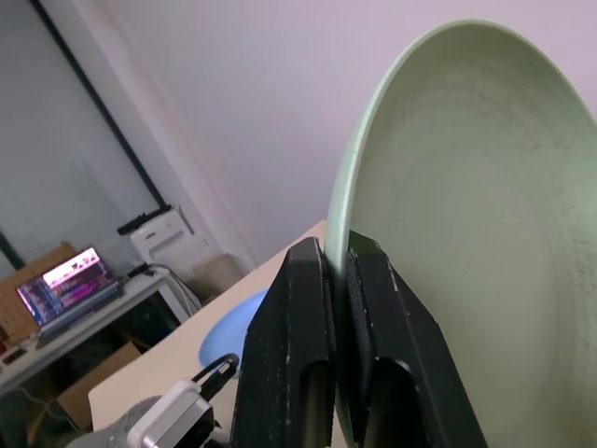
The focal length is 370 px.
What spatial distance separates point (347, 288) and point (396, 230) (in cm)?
5.2

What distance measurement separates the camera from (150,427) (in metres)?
0.203

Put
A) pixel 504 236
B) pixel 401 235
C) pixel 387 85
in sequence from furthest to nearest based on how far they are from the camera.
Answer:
1. pixel 504 236
2. pixel 401 235
3. pixel 387 85

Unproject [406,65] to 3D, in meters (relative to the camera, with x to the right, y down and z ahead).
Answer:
(0.033, -0.047, 0.108)

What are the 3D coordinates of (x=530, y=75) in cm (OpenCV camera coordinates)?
(10.2, -6.4, 15.7)

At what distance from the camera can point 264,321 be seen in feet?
0.221

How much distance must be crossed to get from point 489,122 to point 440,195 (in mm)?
49

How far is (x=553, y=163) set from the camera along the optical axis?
0.176 metres

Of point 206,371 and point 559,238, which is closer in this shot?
point 559,238

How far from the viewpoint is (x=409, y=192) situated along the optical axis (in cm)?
12.6

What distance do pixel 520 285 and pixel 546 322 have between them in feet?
0.072

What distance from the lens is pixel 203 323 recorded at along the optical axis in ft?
2.267

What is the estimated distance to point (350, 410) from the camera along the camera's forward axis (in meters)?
0.070

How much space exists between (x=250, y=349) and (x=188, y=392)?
0.615 feet

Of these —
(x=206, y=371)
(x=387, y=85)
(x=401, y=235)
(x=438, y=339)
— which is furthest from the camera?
(x=206, y=371)

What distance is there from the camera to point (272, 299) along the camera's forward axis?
7.1 centimetres

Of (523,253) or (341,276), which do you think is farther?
(523,253)

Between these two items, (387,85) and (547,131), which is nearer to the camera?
(387,85)

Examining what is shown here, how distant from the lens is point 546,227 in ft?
0.575

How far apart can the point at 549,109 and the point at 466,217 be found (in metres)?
0.077

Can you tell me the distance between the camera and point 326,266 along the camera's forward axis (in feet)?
0.259

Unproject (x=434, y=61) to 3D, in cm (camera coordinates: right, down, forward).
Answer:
(4.8, -5.6, 12.5)
